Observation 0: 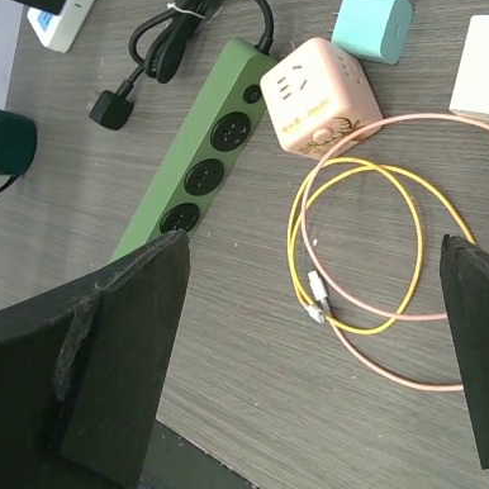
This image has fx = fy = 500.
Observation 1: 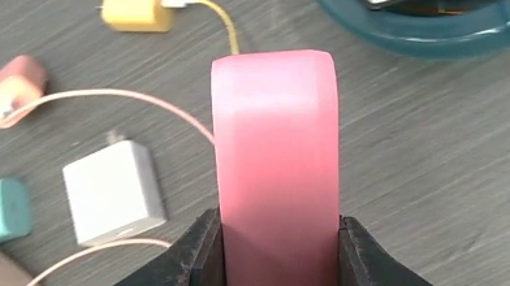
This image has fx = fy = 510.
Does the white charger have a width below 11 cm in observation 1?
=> yes
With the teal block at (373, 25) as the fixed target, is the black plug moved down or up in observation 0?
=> up
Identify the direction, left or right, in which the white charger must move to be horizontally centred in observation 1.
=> right
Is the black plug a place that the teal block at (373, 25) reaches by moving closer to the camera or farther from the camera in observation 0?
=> farther
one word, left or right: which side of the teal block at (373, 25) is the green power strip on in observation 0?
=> left
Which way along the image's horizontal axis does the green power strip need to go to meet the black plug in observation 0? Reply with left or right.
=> left
